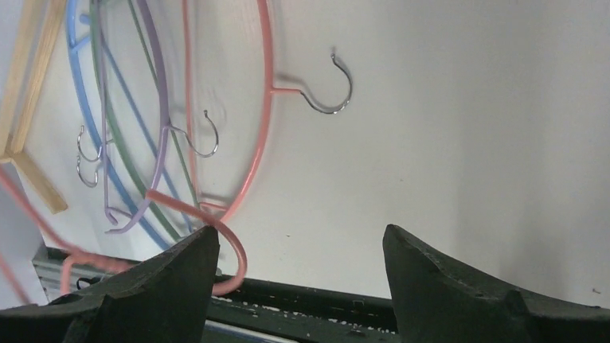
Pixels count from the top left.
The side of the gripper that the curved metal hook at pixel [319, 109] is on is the right.
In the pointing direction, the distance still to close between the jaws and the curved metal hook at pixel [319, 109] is 198 mm.
